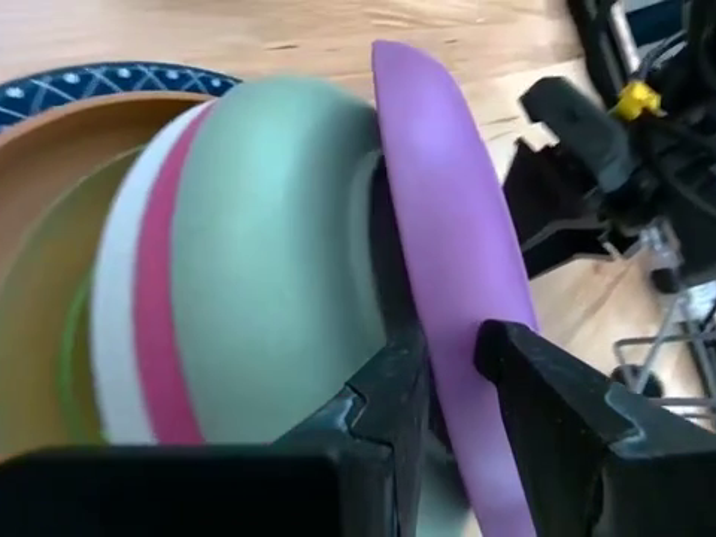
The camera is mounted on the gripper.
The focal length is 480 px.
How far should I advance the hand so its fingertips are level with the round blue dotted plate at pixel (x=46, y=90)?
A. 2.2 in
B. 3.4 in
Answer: A
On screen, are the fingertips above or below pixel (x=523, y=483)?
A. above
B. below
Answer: A
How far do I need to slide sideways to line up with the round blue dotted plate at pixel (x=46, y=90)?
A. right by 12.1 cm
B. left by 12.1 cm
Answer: B
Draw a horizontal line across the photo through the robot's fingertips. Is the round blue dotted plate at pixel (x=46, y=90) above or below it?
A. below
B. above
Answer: B
